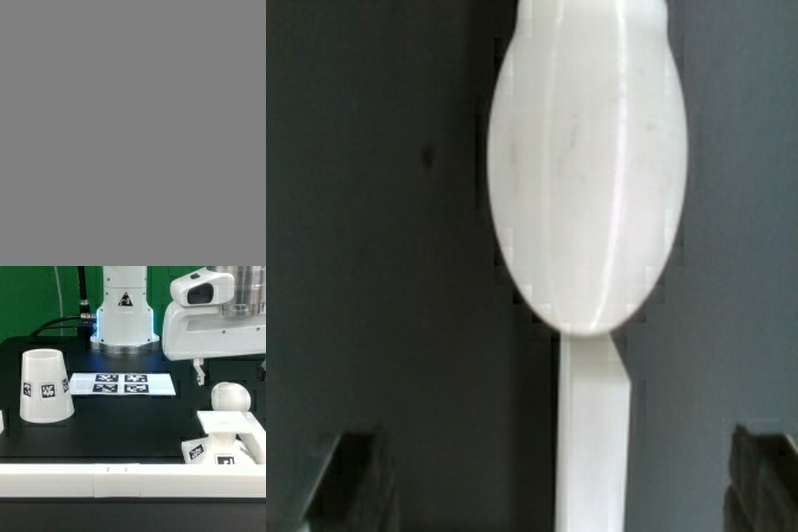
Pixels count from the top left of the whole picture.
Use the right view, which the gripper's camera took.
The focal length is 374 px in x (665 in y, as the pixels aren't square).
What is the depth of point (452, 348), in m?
0.158
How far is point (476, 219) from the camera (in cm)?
15.2
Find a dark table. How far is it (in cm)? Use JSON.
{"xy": [362, 238], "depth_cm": 15.0}
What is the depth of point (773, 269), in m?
0.163
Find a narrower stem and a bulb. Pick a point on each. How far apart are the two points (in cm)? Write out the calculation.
Narrower stem: pixel (592, 429), depth ≈ 13.3 cm
Bulb: pixel (594, 167), depth ≈ 9.8 cm
Offset in the image plane ≈ 4.7 cm
Depth offset = 13.3 - 9.8 = 3.5 cm
Distance = √(offset in the image plane² + depth offset²) = √(4.7² + 3.5²) = 5.9 cm
